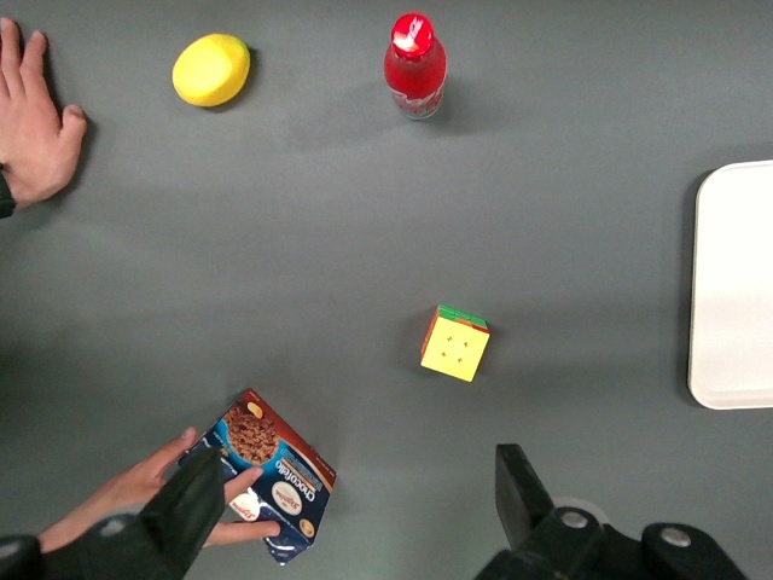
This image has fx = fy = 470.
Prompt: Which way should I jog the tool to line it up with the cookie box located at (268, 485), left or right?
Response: Left.

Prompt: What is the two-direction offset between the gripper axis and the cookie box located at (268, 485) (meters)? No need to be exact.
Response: 0.12m to the left, 0.21m down.

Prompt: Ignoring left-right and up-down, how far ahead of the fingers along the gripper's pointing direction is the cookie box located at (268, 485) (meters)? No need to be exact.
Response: ~0.31m.

